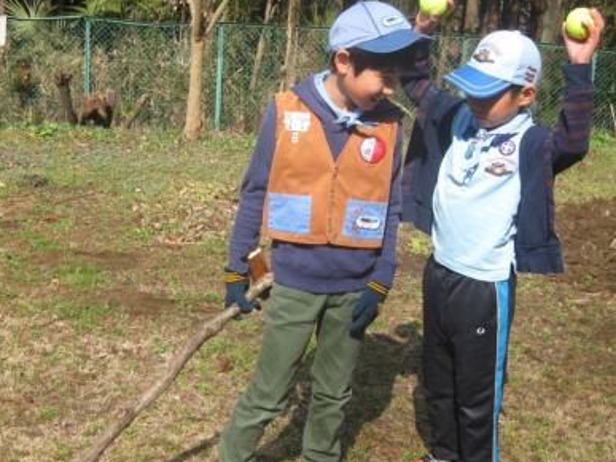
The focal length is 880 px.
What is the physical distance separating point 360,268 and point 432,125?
73 centimetres

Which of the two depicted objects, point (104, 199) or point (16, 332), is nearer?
point (16, 332)

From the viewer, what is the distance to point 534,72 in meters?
3.37

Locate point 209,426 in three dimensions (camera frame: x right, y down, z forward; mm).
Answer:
(-480, 946, 4258)

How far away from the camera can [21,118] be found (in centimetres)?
1500

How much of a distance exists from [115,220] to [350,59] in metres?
5.38

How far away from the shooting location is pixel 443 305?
3.59 meters

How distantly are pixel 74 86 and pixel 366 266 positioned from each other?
41.9 feet

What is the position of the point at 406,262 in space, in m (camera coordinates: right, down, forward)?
(0.84, 0.26, 7.47)

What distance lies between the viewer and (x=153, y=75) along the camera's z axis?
15.2 meters

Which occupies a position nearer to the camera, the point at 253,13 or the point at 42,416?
the point at 42,416

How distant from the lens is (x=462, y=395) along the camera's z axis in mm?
3637

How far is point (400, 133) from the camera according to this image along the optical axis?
3.53 meters

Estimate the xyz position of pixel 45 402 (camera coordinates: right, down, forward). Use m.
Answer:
(-1.34, 0.87, 4.43)

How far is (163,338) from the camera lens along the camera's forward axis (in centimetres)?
534

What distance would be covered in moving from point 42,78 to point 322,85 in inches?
503

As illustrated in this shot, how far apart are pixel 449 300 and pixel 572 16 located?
118cm

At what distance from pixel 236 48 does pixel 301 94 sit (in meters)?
12.2

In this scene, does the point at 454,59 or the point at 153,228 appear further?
the point at 454,59

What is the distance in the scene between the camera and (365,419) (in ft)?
14.7

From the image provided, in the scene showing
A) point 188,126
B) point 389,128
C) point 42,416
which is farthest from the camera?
point 188,126

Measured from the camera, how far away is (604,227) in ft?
28.3

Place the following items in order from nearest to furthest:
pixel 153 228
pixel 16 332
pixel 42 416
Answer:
pixel 42 416 → pixel 16 332 → pixel 153 228
